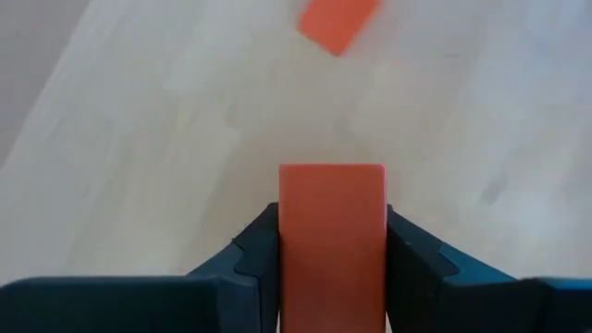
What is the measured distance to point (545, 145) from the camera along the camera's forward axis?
18.5cm

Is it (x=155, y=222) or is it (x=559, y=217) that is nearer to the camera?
(x=155, y=222)

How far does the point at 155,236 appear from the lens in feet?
0.505

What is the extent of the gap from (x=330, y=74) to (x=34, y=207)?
164 mm

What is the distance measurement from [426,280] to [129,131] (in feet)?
0.485

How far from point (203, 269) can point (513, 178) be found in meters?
0.195

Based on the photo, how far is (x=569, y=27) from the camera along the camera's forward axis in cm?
18.3

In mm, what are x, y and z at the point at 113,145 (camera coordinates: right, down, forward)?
(-93, -12, 149)

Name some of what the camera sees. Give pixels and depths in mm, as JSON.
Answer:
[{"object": "red block", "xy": [332, 242], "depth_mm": 85}]

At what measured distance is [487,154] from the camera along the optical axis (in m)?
0.179

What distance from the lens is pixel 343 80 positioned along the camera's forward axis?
0.164 metres

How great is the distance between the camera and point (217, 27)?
153 mm

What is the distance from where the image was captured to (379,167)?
0.281 feet

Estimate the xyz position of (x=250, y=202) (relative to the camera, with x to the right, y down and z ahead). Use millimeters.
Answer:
(-26, 17, 160)

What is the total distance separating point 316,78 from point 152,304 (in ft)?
0.476

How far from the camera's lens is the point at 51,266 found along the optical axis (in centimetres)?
14.7

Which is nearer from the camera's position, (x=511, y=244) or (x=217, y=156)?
(x=217, y=156)
